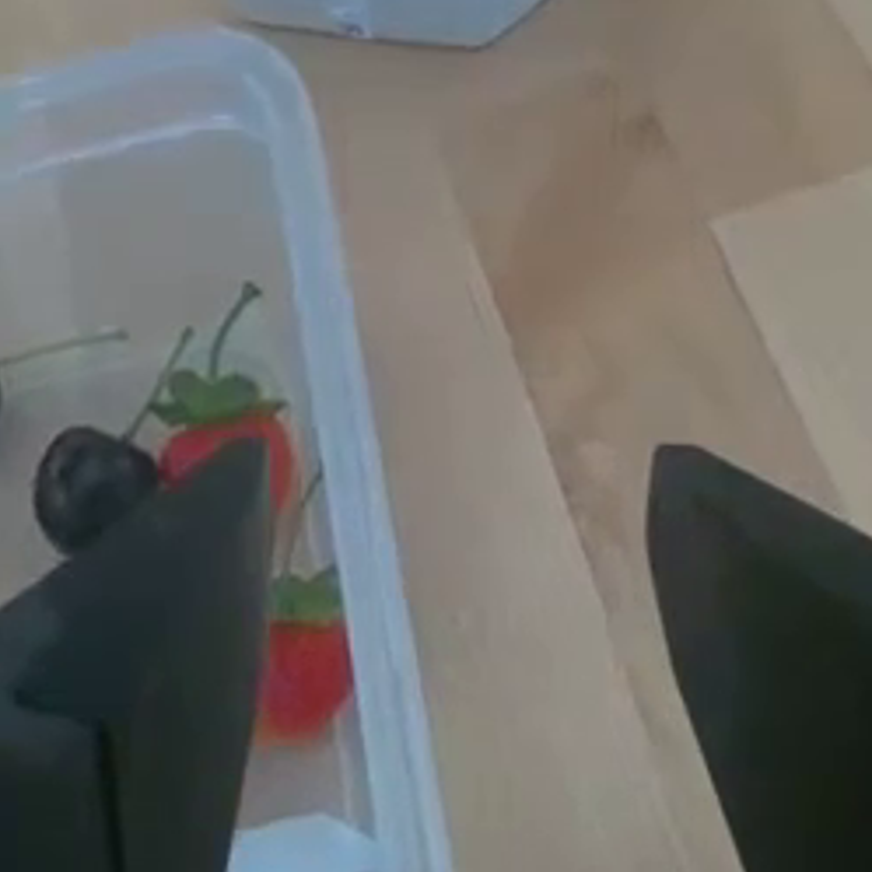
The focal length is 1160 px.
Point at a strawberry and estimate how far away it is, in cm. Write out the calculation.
Position in the image: (309, 656)
Edges: (300, 739), (319, 572)
Apparent span = √((319 − 300)² + (739 − 572)²) = 168 px
Real span ≈ 2.9 cm
Depth = focal length × real span ÷ apparent span = 1160 × 2.9 ÷ 168 = 20.0 cm
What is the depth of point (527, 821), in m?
0.195
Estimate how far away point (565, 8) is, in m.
0.273
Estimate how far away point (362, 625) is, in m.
0.148
